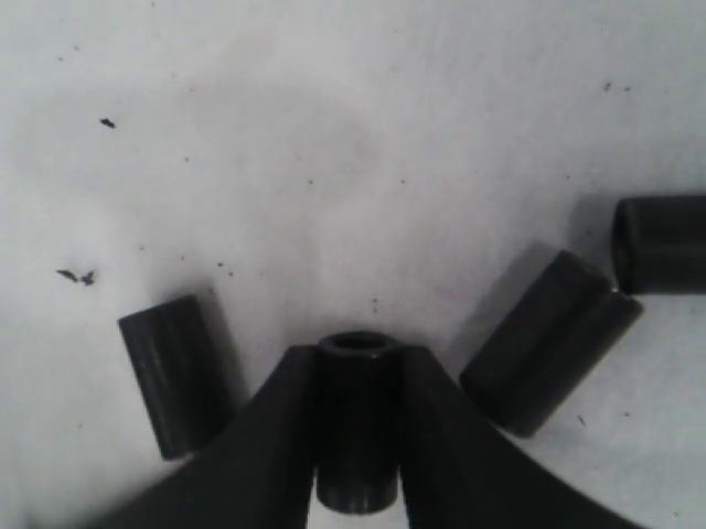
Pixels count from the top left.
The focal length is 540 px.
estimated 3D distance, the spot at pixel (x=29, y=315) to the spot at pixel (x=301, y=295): 3.0 inches
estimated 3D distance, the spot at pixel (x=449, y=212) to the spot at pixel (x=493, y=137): 0.7 inches
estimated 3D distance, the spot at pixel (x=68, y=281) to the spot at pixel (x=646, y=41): 5.6 inches
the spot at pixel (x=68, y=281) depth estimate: 5.6 inches
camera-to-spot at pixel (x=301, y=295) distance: 5.0 inches
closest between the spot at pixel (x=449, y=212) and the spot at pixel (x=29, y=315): the spot at pixel (x=449, y=212)
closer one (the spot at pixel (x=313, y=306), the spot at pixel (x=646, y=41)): the spot at pixel (x=646, y=41)
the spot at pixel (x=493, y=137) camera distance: 4.5 inches
